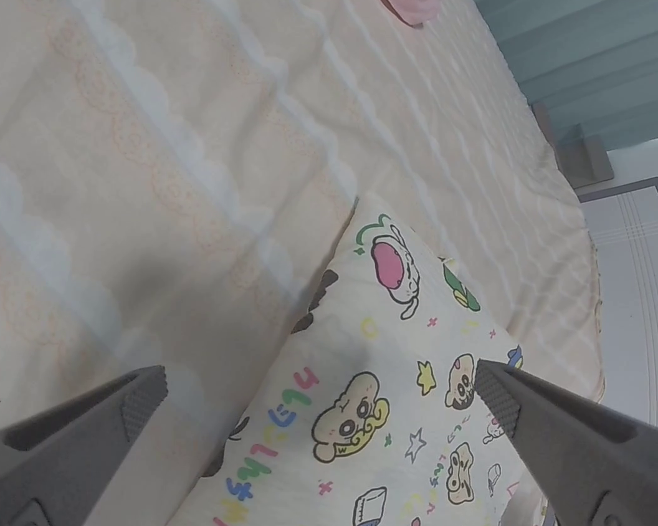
Q1. Any idea how far point (174, 419) is from point (68, 86)?
Options: 6 inches | 3 inches
A1. 6 inches

Q2. Say which is more distant from the camera: point (68, 86) or point (150, 21).
Options: point (68, 86) | point (150, 21)
A2. point (150, 21)

Q3. Give me the direct distance from point (257, 241) to point (167, 111).
Options: 3 inches | 10 inches | 4 inches | 7 inches
A3. 3 inches

Q4. Identify whichever of point (375, 181) and point (60, 164) lies farther from the camera.
Options: point (60, 164) | point (375, 181)
A4. point (375, 181)

Q5. What depth would a depth sensor at the camera report for point (167, 111)?
Options: 1 inch | 3 inches | 5 inches | 10 inches
A5. 5 inches

Q6. distance from point (375, 181) to point (150, 21)?
Options: 11 inches | 5 inches | 3 inches | 7 inches
A6. 7 inches

Q7. Point (174, 419) is how far from the camera?
Options: 5 inches | 9 inches
A7. 5 inches

